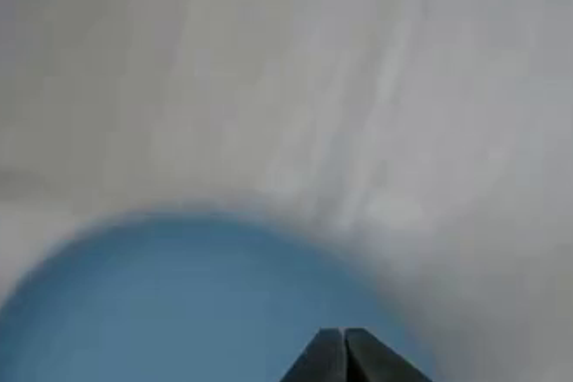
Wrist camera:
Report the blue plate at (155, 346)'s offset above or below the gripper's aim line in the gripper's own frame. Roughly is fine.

down: 0.06 meters

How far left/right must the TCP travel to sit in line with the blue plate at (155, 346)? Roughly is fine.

left: 0.07 meters

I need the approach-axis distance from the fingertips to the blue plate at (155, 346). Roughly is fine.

0.10 meters

